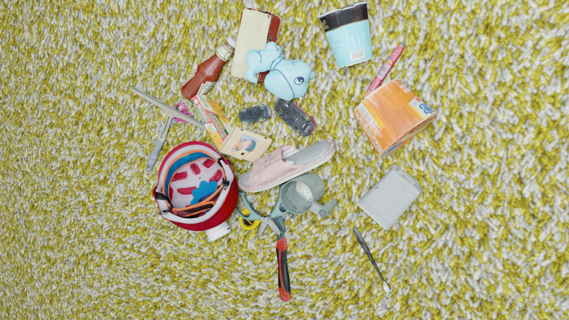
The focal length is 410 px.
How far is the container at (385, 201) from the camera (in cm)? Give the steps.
Edges: (409, 175), (371, 217)
Physical span ≈ 13.0 cm
Apparent span = √((409 - 371)² + (217 - 175)²) = 57 px
Depth = focal length · physical span / apparent span = 410 · 13.0 / 57 = 93.5 cm
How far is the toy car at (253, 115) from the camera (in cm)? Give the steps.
Edges: (239, 118), (271, 110)
Physical span ≈ 8.3 cm
Apparent span = √((271 - 239)² + (118 - 110)²) = 33 px
Depth = focal length · physical span / apparent span = 410 · 8.3 / 33 = 103.1 cm
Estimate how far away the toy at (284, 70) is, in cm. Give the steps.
Edges: (246, 53), (307, 88)
Physical span ≈ 16.6 cm
Apparent span = √((307 - 246)² + (88 - 53)²) = 70 px
Depth = focal length · physical span / apparent span = 410 · 16.6 / 70 = 97.2 cm
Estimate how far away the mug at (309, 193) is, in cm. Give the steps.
Edges: (281, 200), (336, 200)
Physical span ≈ 13.5 cm
Apparent span = 336 - 281 = 55 px
Depth = focal length · physical span / apparent span = 410 · 13.5 / 55 = 100.6 cm
